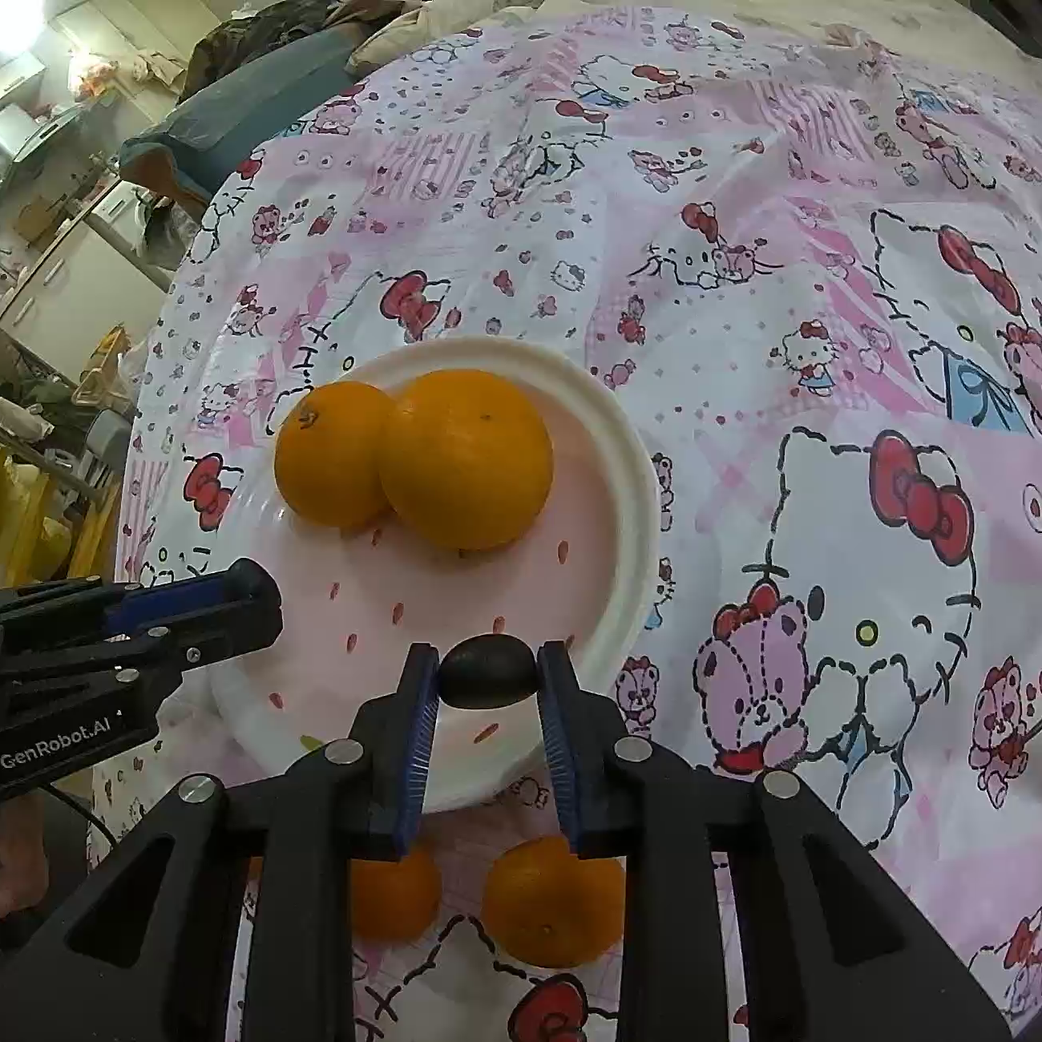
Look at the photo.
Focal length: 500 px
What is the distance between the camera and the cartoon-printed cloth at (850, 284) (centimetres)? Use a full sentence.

Looking through the camera, the cartoon-printed cloth at (850, 284) is about 15.1 centimetres away.

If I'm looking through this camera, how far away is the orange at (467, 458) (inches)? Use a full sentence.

Seen from the camera, the orange at (467, 458) lies at a depth of 6.1 inches.

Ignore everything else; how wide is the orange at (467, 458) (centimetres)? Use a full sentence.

The orange at (467, 458) is approximately 6.0 centimetres in width.

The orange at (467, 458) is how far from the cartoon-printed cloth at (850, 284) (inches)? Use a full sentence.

As the crow flies, the cartoon-printed cloth at (850, 284) to the orange at (467, 458) is 7.3 inches.

